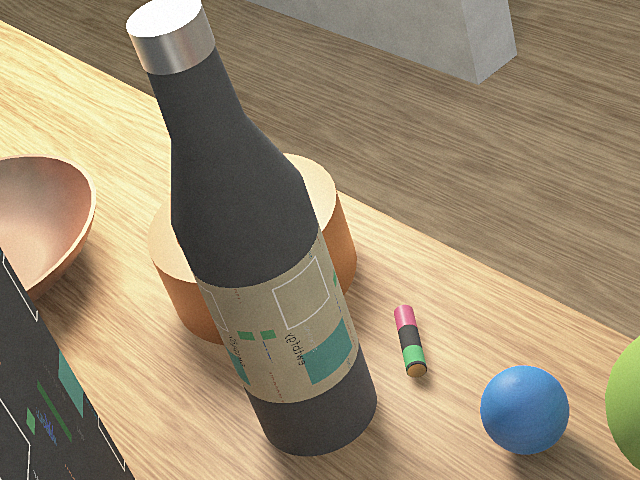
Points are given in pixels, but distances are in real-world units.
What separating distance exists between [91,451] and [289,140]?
1663 millimetres

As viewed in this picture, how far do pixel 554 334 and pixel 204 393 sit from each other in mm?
184

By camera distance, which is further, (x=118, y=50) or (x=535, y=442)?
(x=118, y=50)

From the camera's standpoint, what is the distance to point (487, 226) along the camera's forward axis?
1.839m

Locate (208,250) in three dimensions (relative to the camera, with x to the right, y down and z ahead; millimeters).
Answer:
(-46, 4, 481)

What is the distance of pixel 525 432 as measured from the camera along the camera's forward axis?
0.508 metres

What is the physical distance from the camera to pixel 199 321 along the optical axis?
635 mm

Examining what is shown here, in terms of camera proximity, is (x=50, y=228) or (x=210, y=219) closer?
(x=210, y=219)

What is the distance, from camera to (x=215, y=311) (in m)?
0.514

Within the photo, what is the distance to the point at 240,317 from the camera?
1.658ft

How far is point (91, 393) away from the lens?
63.8cm

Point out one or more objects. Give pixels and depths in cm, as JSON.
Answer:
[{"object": "battery", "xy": [410, 341], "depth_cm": 59.0}, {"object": "bottle", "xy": [253, 243], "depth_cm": 47.8}]

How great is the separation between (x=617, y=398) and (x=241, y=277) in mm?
163

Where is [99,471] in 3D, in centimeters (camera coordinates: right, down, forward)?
(-10.0, 10.4, 52.6)

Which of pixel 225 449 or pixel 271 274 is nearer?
pixel 271 274

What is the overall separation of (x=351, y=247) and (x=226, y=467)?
149 millimetres

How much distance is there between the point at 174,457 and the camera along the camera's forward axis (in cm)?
58.7

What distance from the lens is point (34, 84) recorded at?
3.026ft
